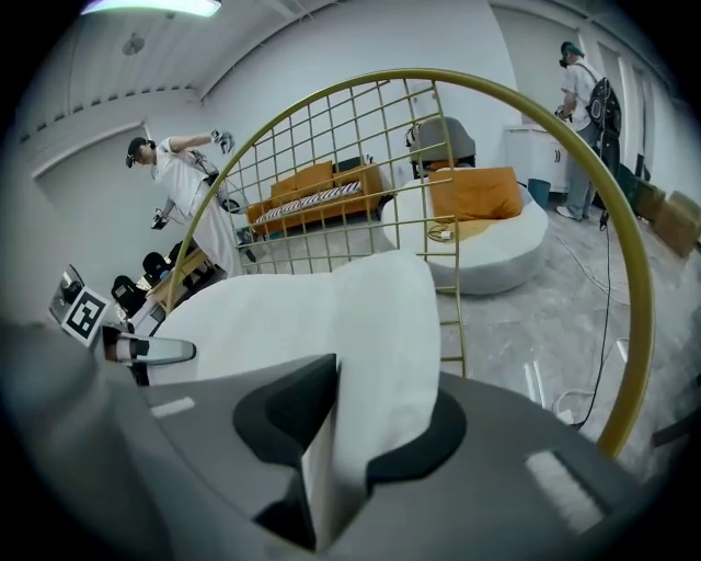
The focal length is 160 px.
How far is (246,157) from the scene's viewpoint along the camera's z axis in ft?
6.482

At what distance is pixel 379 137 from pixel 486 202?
154.3 cm

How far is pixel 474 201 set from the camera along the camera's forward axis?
0.756 m

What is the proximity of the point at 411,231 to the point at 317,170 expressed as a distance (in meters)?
1.653

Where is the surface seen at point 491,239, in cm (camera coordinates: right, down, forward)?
(60.4, -16.3, 59.4)

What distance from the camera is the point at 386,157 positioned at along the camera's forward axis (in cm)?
170.6

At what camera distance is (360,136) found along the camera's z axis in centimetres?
160.5

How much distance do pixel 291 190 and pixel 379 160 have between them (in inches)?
47.87

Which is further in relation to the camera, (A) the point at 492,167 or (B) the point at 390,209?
(A) the point at 492,167

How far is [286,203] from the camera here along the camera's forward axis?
83.87 inches

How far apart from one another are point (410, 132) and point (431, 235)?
869 millimetres

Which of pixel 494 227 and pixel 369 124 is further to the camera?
pixel 369 124

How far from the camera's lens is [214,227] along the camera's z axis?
1191mm

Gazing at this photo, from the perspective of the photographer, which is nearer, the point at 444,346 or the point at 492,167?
the point at 444,346

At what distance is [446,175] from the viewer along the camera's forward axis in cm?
85.7

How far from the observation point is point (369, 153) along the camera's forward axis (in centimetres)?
172.5

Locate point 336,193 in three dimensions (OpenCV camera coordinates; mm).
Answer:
(-170, -837, 1557)

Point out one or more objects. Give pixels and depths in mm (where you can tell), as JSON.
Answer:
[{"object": "cushion", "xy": [329, 318]}, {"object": "round white bed", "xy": [481, 236], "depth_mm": 634}]
